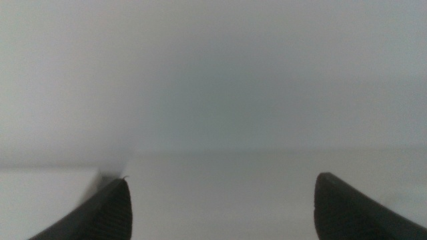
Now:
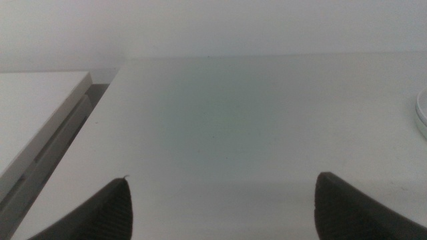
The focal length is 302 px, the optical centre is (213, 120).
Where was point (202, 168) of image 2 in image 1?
out of view
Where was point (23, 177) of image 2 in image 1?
out of view
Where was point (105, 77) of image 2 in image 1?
[115, 168]
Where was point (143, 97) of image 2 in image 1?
[151, 198]
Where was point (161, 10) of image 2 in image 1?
[167, 115]
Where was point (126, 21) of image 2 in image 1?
[136, 124]
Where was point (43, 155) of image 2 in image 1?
out of view
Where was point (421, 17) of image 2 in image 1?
[389, 117]
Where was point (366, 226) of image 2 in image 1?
on the gripper
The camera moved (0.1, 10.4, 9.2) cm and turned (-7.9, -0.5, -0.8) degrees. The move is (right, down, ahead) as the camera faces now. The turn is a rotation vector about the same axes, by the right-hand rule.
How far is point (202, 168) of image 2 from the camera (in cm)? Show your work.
Same point in image 1: out of view, so can't triangulate
Depth ~ 34.7 cm
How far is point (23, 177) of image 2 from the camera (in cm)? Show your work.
Same point in image 1: out of view, so can't triangulate
Depth ~ 37.4 cm
